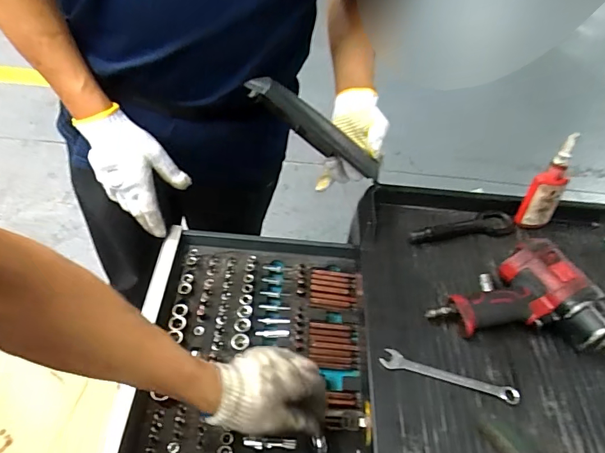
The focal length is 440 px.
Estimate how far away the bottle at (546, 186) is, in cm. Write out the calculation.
Opposite edges: (574, 132), (528, 228)
Real size across the view ≈ 16.1 cm
Apparent size = sqrt((574 - 528)^2 + (228 - 132)^2) = 106 px
Depth = focal length * real size / apparent size = 440 * 16.1 / 106 = 66.8 cm
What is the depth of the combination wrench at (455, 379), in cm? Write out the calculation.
Opposite edges: (380, 357), (520, 401)
Real size across the view ≈ 18.0 cm
Apparent size = sqrt((520 - 380)^2 + (401 - 357)^2) = 147 px
Depth = focal length * real size / apparent size = 440 * 18.0 / 147 = 53.9 cm
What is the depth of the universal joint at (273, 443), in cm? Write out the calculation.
Opposite edges: (242, 443), (297, 445)
Real size across the view ≈ 7.0 cm
Apparent size = sqrt((297 - 242)^2 + (445 - 443)^2) = 55 px
Depth = focal length * real size / apparent size = 440 * 7.0 / 55 = 56.0 cm
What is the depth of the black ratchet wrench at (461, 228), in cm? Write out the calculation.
Opposite edges: (409, 234), (514, 224)
Real size across the view ≈ 16.7 cm
Apparent size = sqrt((514 - 409)^2 + (234 - 224)^2) = 105 px
Depth = focal length * real size / apparent size = 440 * 16.7 / 105 = 70.0 cm
